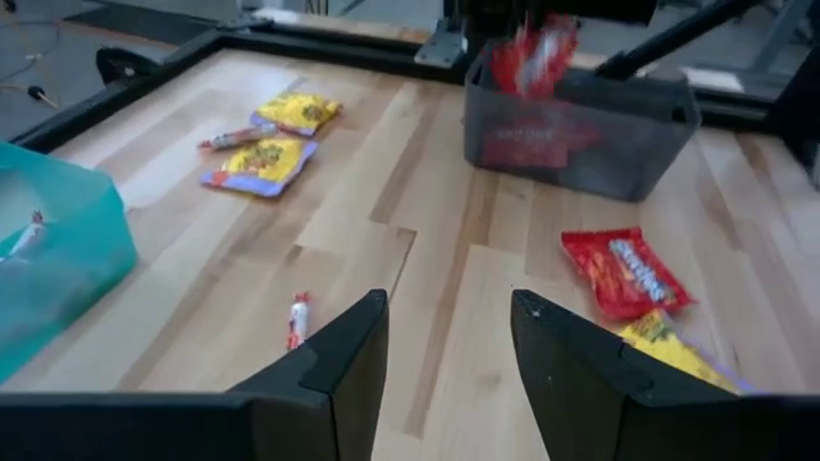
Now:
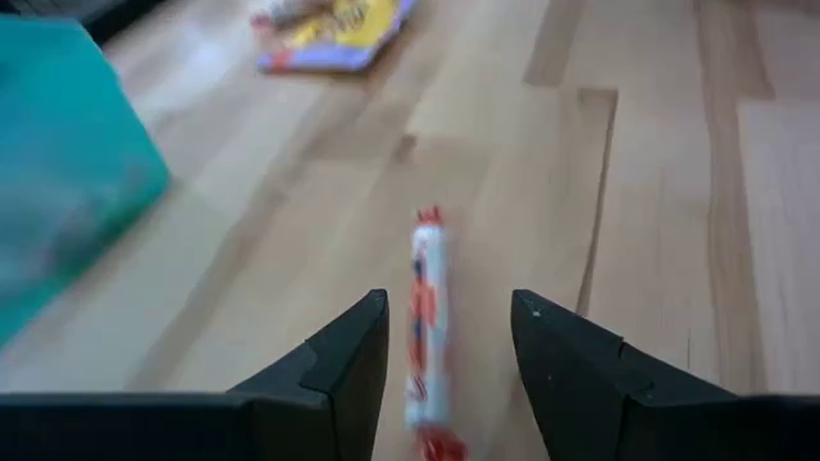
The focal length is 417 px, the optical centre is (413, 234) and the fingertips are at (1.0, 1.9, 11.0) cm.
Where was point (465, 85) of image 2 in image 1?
[335, 216]
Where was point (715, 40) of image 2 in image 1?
[473, 207]
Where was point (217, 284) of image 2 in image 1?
[172, 332]
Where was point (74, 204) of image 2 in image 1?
[82, 274]
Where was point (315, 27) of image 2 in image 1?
[245, 157]
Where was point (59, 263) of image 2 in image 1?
[65, 314]
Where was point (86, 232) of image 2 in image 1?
[84, 294]
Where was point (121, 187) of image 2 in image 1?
[110, 266]
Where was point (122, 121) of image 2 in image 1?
[118, 225]
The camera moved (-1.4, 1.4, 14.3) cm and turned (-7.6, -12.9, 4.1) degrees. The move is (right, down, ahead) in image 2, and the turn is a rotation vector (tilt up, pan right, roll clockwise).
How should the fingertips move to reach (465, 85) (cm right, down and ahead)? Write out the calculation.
Match in image 1: (335, 216)
Lens distortion: small
Without the rotation = (335, 216) rotated by (7.6, 12.9, -4.1) degrees = (426, 163)
Shift in y = 163 - 85 = 78 px
Pixels from centre = 163 - 234 = -71 px
Depth = (focal length * move down - pixels from centre * move ahead) / shift = (417 * 1.4 - (-71) * 14.3) / 78 = (583.8 - (-1015.3)) / 78 = 1599.1 / 78 = 20.5 cm
Right of the camera = (x - centre x) * depth / focal length = (465 - 413) * 20.5 / 417 = 2.6 cm
Down from the camera = (y - centre y) * depth / focal length = (85 - 234) * 20.5 / 417 = -7.3 cm
Offset = (right, down, depth) - fingertips = (2.6, -7.3, 20.5) - (1.0, 1.9, 11.0) = (1.6, -9.2, 9.5) cm
Would the fingertips close on that exact spot? no
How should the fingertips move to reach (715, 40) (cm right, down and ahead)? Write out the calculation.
Match in image 1: (473, 207)
Lens distortion: small
Without the rotation = (473, 207) rotated by (7.6, 12.9, -4.1) degrees = (572, 139)
Shift in x = 572 - 715 = -143 px
Pixels from centre = 572 - 413 = 159 px
Depth = (focal length * move right - pixels from centre * move ahead) / shift = (417 * (-1.4) - 159 * 14.3) / (-143) = (-583.8 - 2273.7) / (-143) = -2857.5 / (-143) = 20.0 cm
Right of the camera ~ 14.7 cm
Down from the camera ~ -9.4 cm
Offset = (right, down, depth) - fingertips = (14.7, -9.4, 20.0) - (1.0, 1.9, 11.0) = (13.7, -11.3, 9.0) cm
Would the fingertips close on that exact spot? no
